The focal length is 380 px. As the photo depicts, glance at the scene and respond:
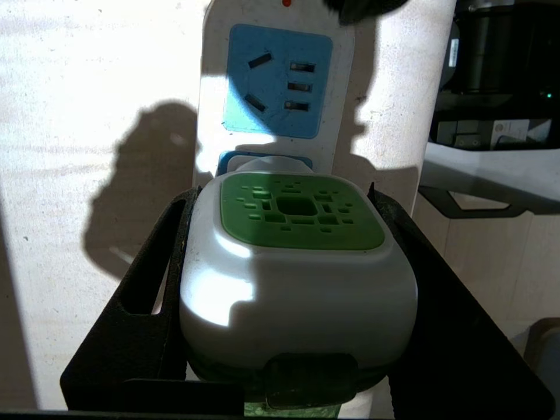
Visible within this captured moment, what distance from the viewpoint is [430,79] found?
0.549 ft

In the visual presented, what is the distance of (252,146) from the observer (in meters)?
0.14

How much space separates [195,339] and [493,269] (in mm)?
1124

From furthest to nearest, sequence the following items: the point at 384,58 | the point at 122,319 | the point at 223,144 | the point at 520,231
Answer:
the point at 520,231
the point at 384,58
the point at 223,144
the point at 122,319

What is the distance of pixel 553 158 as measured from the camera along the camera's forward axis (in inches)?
26.15

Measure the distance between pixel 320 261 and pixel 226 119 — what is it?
0.08 m

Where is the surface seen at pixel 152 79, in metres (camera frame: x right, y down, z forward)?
(-0.056, -0.057, 0.160)

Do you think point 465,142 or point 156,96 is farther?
point 465,142

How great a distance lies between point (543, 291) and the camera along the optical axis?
3.486 feet

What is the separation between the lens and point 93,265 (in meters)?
0.19

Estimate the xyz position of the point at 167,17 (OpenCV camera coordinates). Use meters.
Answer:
(-0.047, -0.080, 0.155)

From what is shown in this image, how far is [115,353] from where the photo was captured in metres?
0.07

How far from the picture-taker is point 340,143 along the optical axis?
0.17 meters

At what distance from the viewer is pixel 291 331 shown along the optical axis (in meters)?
0.08

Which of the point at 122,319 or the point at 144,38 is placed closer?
the point at 122,319

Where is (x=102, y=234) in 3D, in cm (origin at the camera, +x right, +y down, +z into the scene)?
(-8.9, 1.2, 18.2)

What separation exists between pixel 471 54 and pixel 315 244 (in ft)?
2.28

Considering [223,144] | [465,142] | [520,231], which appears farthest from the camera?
[520,231]

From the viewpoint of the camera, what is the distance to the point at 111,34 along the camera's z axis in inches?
6.10

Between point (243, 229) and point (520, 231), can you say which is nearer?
point (243, 229)

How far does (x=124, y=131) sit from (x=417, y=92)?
0.13 meters

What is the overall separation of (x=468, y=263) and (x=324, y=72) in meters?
1.02

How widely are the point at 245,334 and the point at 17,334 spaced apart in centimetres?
19.6
